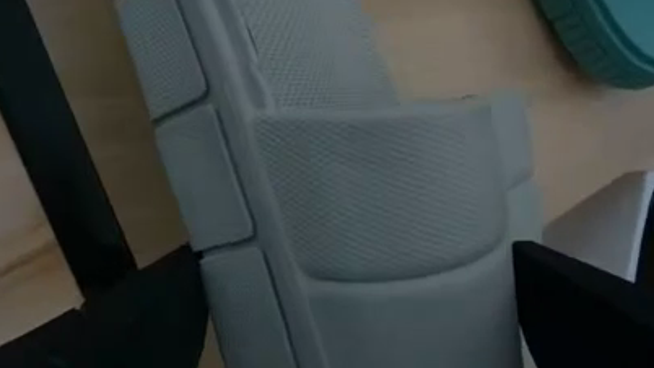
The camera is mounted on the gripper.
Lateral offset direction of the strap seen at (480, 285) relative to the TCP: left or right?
right
